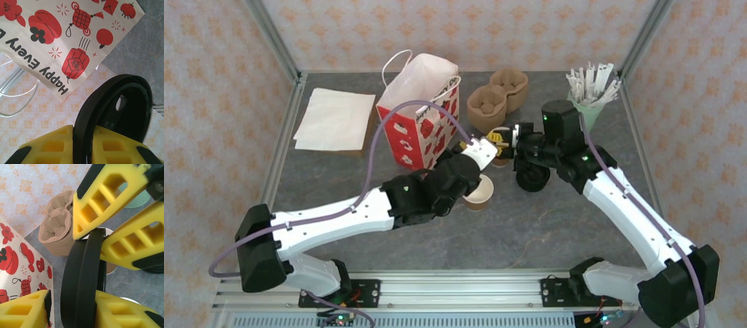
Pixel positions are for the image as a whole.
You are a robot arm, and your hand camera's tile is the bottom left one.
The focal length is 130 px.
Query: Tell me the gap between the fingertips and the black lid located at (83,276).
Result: 3.5 centimetres.
